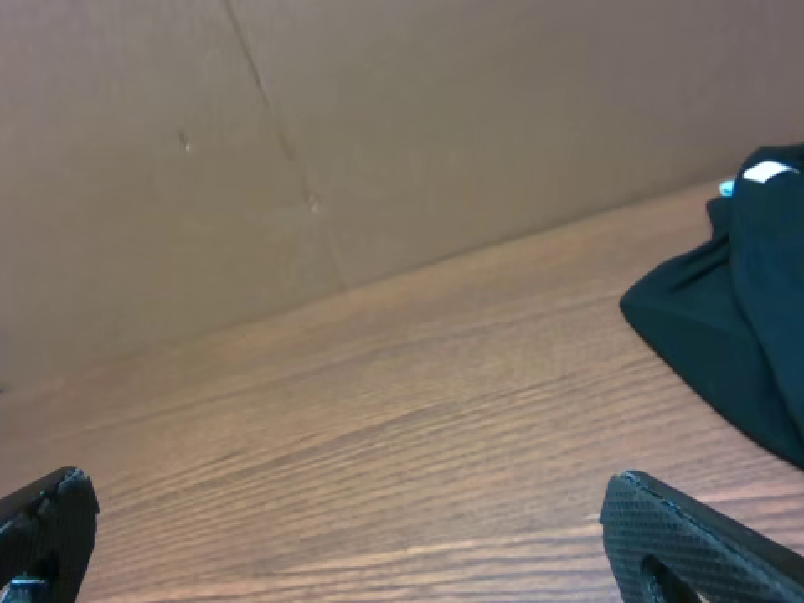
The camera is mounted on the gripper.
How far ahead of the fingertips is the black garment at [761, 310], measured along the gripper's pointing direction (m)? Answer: About 0.230 metres, forward only.
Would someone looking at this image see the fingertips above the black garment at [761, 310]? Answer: No.
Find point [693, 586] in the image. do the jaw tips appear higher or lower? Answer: The jaw tips are higher in the image.
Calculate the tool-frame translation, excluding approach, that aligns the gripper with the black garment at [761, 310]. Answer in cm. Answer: Move the gripper 25.3 centimetres to the right and 7.3 centimetres down.
